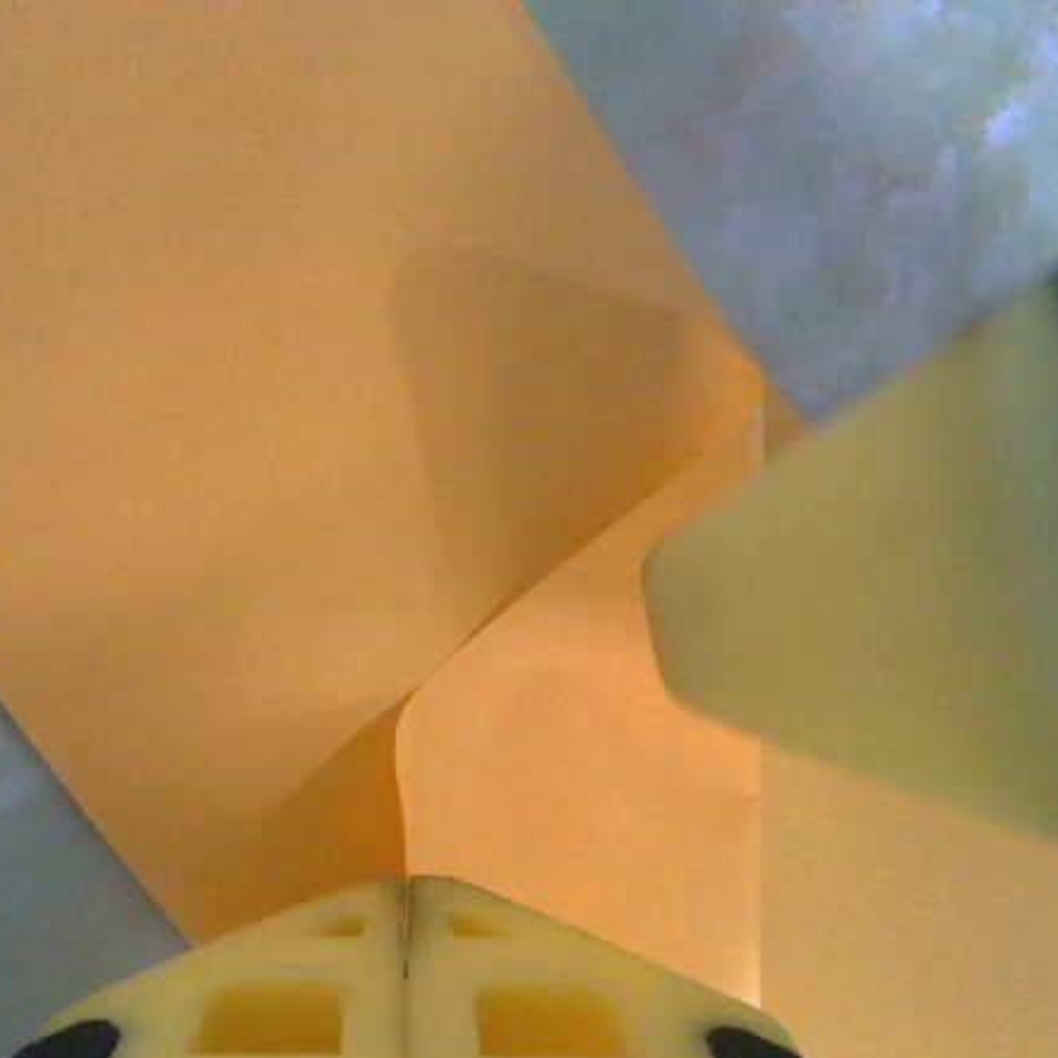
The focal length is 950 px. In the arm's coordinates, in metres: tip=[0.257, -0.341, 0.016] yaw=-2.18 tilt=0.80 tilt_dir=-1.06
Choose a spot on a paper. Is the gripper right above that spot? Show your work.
Paper: pixel (221, 341)
Spot straight below the gripper: (395, 866)
Error right in the picture ≈ -0.021 m
Error up in the picture ≈ 0.053 m
Picture right, in the arm's axes = (cos(yaw), sin(yaw)) = (cos(-2.18), sin(-2.18)) = (-0.572, -0.820)
Picture up, in the arm's axes = (-sin(yaw), cos(yaw)) = (0.820, -0.572)
Move = error right × picture right + error up × picture up = -0.021 × (-0.572, -0.820) + 0.053 × (0.820, -0.572) = (0.055, -0.013) m
New position = tip + move = (0.257, -0.341) + (0.055, -0.013) = (0.312, -0.354) m
Length of the move = √(0.055² + (-0.013)²) = 0.057 m
Lined up (within 0.02 m)? 0.057 ≥ 0.02, so no
